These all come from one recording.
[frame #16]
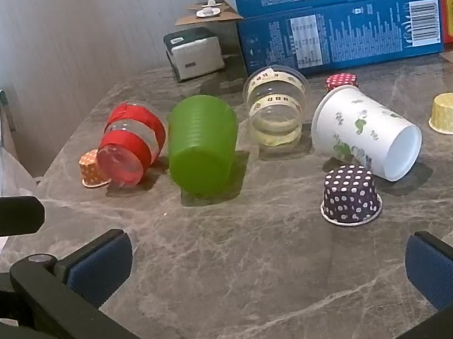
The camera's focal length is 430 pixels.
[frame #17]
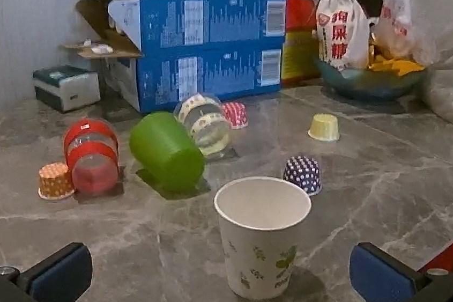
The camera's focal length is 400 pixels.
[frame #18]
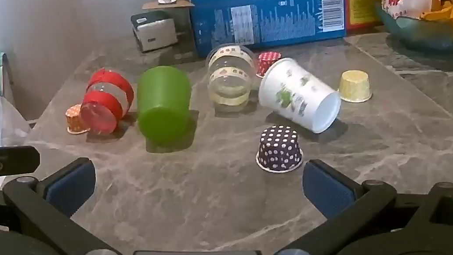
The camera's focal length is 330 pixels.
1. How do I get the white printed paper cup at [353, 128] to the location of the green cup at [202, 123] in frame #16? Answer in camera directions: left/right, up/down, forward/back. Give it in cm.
Left 12.9 cm, up 0.5 cm, forward 3.5 cm
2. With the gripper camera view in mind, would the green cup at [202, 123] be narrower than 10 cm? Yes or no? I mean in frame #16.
Yes
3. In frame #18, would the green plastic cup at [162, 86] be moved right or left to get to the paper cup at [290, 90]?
Right
